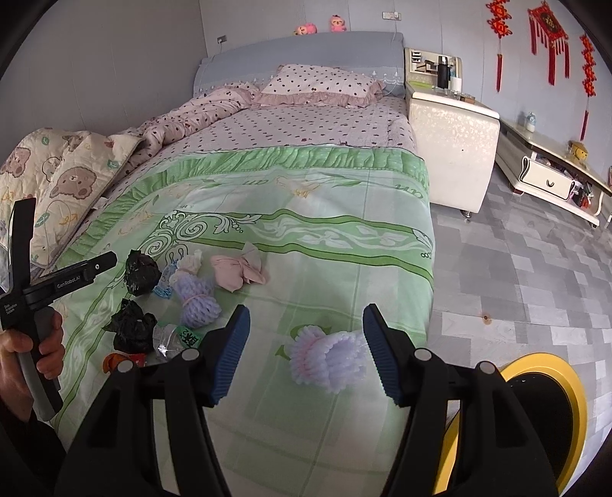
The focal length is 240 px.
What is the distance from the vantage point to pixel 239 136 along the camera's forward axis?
0.93 m

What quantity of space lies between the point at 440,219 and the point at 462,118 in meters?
0.54

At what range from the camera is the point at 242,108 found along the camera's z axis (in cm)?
144.6

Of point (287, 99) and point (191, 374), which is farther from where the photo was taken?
point (287, 99)

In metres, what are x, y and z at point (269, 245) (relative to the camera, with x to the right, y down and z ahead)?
(-0.061, -0.005, 0.376)

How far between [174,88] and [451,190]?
247.9cm

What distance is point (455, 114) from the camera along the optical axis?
0.76 metres

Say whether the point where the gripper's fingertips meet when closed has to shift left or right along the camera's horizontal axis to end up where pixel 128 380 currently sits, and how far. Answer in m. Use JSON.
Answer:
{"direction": "left", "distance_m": 0.060}

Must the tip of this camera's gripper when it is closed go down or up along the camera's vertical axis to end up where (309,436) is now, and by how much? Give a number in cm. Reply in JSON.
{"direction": "down", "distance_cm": 14.2}

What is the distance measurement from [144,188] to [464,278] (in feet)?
4.18

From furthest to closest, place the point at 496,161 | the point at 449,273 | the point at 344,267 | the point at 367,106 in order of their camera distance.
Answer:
the point at 496,161 > the point at 367,106 > the point at 449,273 > the point at 344,267

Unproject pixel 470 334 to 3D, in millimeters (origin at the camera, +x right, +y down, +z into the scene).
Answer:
(574, 302, 639)

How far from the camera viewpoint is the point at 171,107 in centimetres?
168.9

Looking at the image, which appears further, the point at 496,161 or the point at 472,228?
the point at 496,161

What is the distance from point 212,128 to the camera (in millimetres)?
1119

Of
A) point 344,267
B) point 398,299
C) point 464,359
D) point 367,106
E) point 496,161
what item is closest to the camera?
point 398,299

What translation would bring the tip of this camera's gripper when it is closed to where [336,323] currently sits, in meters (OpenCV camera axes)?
(0.032, 0.050, 0.130)

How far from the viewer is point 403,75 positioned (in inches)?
49.37

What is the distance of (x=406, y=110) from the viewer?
1.03 metres

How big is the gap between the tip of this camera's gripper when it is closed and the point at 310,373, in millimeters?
97

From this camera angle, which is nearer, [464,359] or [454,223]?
[464,359]

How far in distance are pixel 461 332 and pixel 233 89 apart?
1907 mm

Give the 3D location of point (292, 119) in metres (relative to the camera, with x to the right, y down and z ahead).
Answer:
(-0.075, -0.671, 1.093)

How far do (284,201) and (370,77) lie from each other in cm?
151.8

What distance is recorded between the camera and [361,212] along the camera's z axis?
39.7cm

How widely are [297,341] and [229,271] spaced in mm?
140

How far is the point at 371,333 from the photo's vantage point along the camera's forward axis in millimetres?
106
